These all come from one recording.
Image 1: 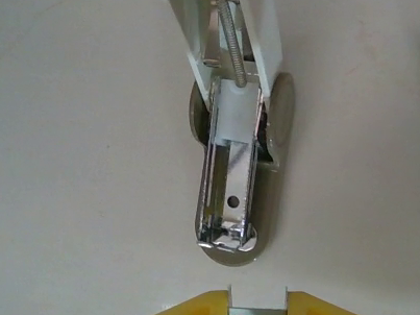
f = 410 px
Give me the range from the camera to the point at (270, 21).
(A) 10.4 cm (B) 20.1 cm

A

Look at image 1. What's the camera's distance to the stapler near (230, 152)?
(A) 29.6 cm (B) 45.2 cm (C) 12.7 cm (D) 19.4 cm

C

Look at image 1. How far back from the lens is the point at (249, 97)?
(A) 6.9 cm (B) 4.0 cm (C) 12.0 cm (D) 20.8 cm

C

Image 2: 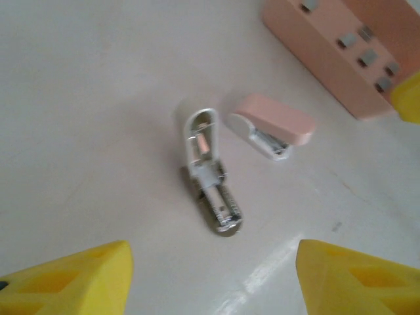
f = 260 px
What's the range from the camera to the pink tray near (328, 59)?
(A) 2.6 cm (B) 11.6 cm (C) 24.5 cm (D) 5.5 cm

C

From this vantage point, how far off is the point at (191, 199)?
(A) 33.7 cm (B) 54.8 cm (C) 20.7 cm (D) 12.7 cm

C

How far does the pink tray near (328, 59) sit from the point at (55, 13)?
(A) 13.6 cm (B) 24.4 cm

B

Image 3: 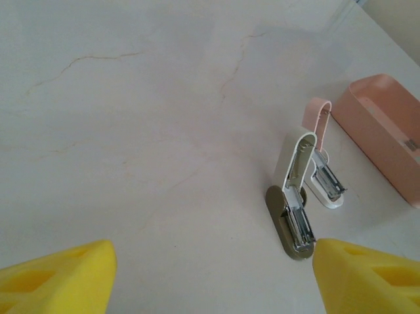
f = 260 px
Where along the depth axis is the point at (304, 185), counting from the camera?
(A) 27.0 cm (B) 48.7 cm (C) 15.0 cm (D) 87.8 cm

A

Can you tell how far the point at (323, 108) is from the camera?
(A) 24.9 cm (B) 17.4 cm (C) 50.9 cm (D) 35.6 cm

A

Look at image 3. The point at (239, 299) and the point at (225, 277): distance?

1.8 cm

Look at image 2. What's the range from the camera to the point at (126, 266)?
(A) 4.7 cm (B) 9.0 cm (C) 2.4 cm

B

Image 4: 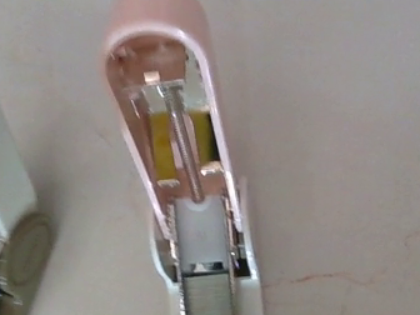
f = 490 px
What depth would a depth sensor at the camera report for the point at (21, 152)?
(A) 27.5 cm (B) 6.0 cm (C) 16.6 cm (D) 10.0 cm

C

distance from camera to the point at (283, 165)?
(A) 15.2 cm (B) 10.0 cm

A

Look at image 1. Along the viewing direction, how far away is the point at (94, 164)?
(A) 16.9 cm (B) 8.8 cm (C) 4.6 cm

A

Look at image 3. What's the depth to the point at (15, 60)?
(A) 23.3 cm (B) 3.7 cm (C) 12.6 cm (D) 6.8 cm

A

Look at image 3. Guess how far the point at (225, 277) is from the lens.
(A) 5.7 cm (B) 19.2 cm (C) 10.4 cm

B

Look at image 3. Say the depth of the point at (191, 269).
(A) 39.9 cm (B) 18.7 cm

B

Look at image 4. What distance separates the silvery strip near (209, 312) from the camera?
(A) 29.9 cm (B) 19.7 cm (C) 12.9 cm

C

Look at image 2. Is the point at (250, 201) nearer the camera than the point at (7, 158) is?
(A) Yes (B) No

B

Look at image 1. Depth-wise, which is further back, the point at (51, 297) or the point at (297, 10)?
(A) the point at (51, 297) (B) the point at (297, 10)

A

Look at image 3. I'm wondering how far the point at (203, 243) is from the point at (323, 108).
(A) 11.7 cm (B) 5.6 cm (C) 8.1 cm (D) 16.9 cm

D

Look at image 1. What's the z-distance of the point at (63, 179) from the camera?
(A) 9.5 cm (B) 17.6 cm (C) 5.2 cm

B

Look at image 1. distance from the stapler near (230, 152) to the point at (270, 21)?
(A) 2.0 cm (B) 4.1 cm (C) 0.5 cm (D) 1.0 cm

B

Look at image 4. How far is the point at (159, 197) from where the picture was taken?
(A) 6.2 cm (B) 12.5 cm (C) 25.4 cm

B

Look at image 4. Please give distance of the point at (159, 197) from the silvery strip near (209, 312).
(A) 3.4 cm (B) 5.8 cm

A

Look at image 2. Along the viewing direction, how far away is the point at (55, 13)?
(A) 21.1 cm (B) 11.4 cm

A

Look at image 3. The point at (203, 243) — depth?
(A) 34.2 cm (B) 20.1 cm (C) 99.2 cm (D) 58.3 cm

B

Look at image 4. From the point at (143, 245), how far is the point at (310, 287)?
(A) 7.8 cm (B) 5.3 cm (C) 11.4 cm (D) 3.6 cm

B

